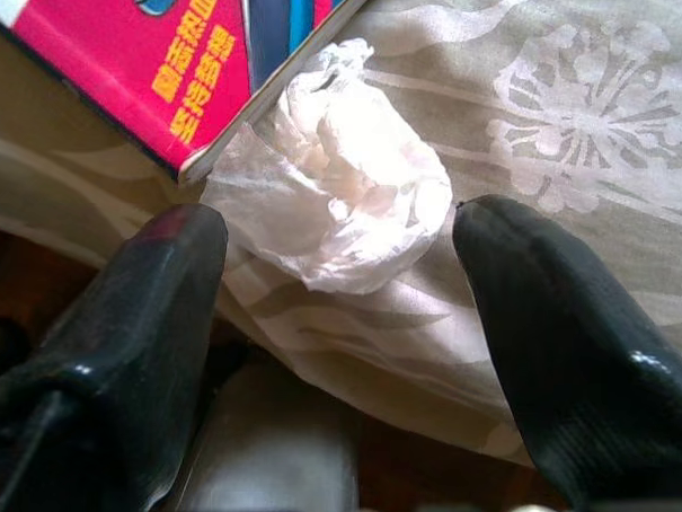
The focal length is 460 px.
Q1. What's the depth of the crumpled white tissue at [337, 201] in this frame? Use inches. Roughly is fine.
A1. 4

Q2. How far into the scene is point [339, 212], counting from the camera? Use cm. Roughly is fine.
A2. 11

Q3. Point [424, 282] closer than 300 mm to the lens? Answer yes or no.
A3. Yes

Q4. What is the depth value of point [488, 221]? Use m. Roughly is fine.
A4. 0.09

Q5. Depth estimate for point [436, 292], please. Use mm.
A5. 132

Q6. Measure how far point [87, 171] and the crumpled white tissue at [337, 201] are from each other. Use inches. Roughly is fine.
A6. 3

